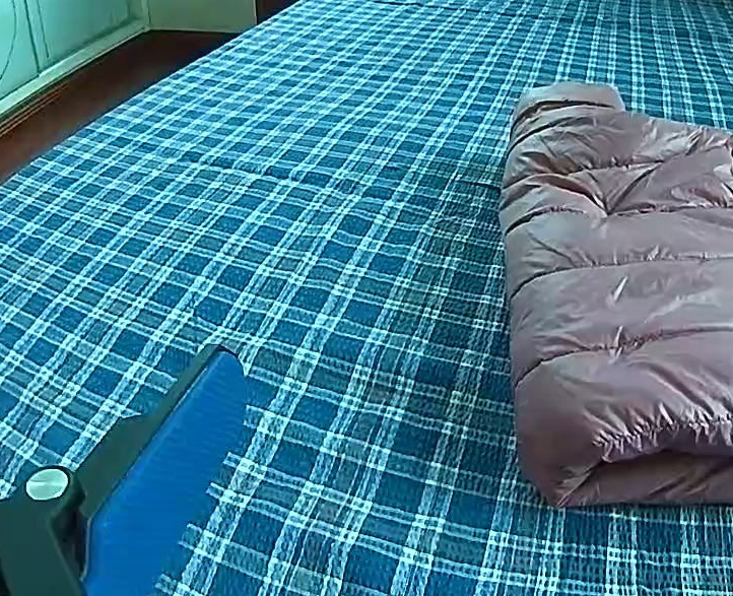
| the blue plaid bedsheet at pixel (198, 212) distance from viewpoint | 54 cm |
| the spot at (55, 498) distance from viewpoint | 8 cm |
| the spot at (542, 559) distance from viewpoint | 30 cm |
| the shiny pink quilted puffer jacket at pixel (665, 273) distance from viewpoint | 34 cm |
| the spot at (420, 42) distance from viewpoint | 87 cm |
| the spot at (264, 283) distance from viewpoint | 47 cm |
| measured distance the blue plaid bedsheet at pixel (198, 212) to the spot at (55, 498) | 49 cm |
